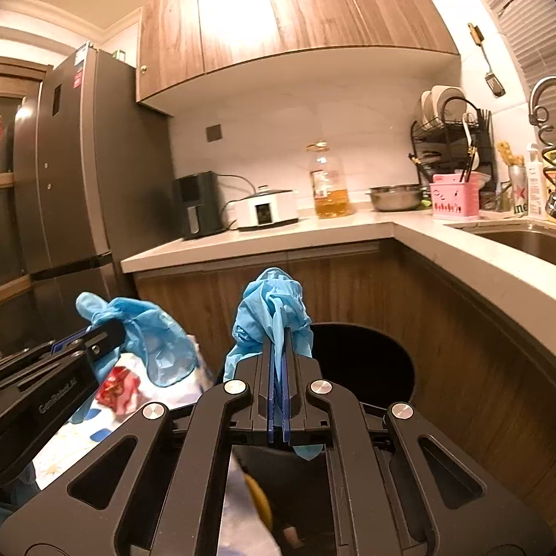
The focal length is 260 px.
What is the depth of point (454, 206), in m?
0.592
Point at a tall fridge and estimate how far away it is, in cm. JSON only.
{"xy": [93, 164], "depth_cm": 73.2}
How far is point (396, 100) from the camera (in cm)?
105.2
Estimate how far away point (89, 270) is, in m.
0.797
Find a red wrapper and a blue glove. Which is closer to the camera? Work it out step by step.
Red wrapper: at (119, 392), depth ≈ 31.0 cm
Blue glove: at (271, 306), depth ≈ 13.2 cm
Depths: 13.2 < 31.0
Answer: blue glove
